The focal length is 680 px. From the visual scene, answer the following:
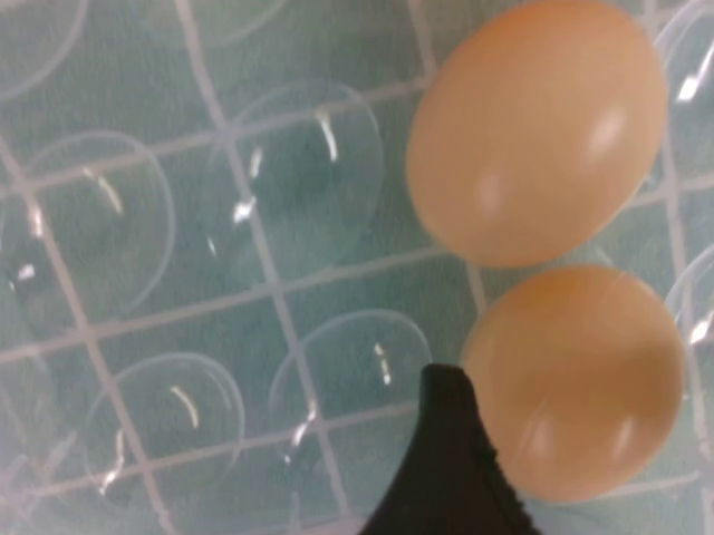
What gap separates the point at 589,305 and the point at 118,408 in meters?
0.120

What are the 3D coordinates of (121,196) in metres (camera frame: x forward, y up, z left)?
(0.162, 0.018, 0.056)

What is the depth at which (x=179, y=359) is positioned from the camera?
0.174m

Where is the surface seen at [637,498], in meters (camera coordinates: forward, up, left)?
(0.185, -0.061, -0.075)

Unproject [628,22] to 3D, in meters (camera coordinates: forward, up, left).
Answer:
(0.120, 0.044, -0.047)

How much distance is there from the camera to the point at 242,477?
184 millimetres

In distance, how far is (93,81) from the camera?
154 millimetres

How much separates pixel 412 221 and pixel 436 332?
0.097ft

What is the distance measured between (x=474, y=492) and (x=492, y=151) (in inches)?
2.59

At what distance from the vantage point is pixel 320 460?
182 millimetres

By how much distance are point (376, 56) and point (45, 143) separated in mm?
79

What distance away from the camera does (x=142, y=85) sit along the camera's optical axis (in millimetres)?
154

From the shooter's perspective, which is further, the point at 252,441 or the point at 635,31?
the point at 252,441

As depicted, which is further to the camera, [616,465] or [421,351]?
[421,351]

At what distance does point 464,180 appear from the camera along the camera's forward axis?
12.4 cm

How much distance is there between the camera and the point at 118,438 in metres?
0.181

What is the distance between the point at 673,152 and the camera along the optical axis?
0.513 feet

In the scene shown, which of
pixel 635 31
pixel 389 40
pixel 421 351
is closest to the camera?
pixel 635 31

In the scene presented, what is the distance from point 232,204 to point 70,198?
0.125ft

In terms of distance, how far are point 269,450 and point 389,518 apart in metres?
0.117

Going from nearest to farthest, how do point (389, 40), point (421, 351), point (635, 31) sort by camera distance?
point (635, 31), point (389, 40), point (421, 351)

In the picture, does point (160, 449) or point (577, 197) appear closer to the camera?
point (577, 197)

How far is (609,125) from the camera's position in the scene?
0.116m
